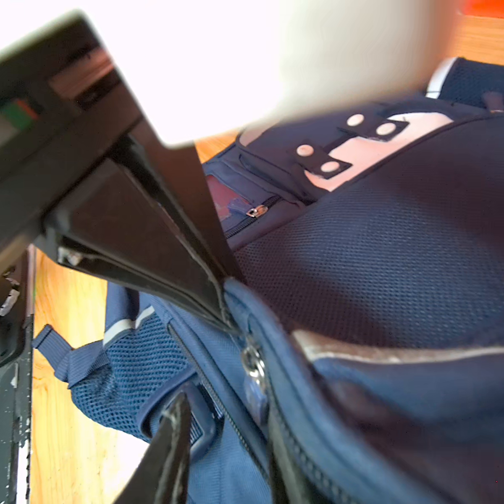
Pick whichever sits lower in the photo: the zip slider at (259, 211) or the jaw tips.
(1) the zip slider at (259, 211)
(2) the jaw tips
(2) the jaw tips

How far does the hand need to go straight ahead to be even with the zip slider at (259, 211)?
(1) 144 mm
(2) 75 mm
(1) 144 mm

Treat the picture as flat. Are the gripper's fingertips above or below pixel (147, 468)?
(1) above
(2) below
(1) above

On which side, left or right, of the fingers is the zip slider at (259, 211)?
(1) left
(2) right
(2) right

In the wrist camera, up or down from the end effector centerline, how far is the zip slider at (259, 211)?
10 mm up

